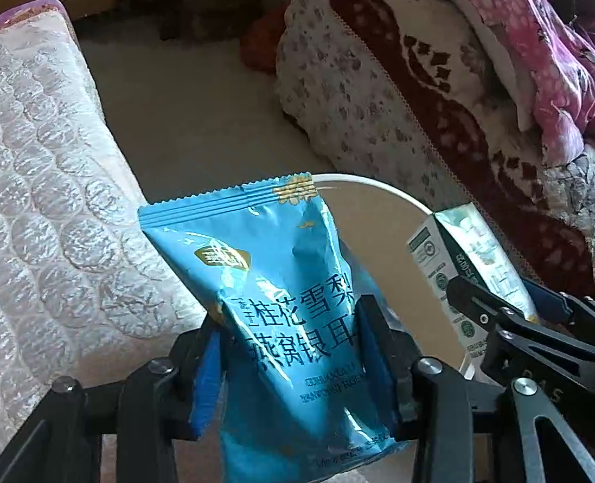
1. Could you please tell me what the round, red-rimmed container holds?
Its rim is actually white, and its contents aren't clear.
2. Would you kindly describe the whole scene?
Black gripper jaws are around a shiny packet with Chinese writing, above a round, pale-rimmed object. A small printed box is by the gripper on the right. Quilted bedding lies on the left, with patterned fabrics at the upper right and a plain floor between them.
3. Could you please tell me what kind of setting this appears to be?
Indoors, beside quilted and patterned bedding.
4. Does the camera see the blue snack bag located at (286, 334) at a greater distance than the carton located at (471, 270)? (yes/no)
No
5. The blue snack bag located at (286, 334) is how far from the carton located at (471, 270)? Tell me briefly.
Around 5 inches.
6. If you stretched a string from the point located at (378, 187) straight to the point at (62, 12), how long would it be? Tell me briefly.
About 22 inches apart.
